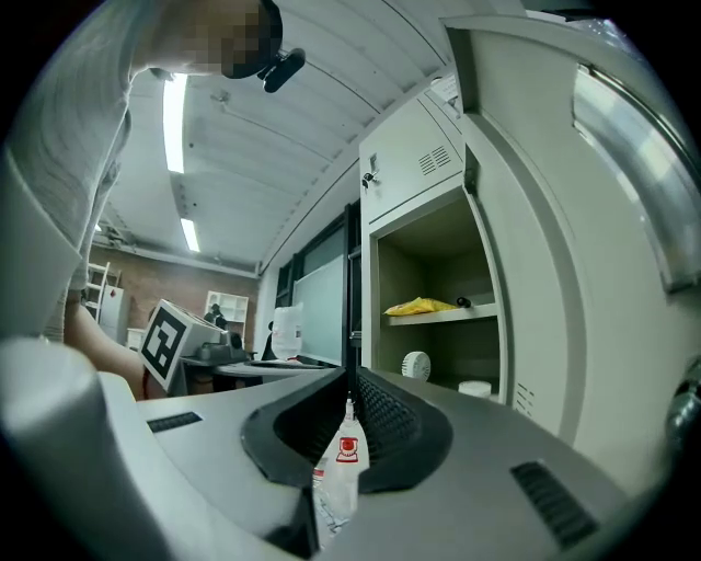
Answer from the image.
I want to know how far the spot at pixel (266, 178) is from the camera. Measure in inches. Estimated at 69 in.
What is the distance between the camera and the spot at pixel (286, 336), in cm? I'd say 131 cm.
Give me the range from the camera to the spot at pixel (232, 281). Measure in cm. I'd say 372 cm.
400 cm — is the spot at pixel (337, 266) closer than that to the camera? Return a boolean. True
